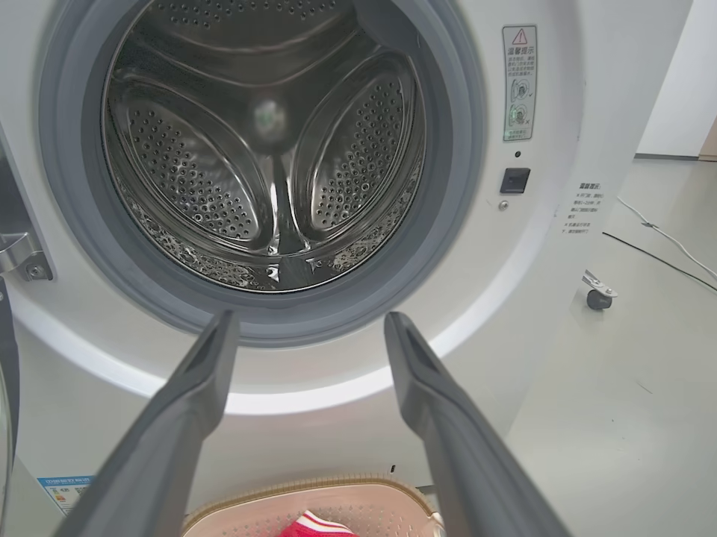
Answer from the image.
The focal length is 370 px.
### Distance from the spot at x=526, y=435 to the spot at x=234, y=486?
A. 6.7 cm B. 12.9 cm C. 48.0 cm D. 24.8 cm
C

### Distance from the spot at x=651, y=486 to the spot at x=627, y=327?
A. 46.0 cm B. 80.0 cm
A

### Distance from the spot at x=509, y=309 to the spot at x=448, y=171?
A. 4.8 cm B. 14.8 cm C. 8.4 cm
B

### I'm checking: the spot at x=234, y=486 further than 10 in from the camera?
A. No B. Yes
B

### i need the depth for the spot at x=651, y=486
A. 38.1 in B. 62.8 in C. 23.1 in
C

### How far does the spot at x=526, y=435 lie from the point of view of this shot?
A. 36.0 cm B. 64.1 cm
B

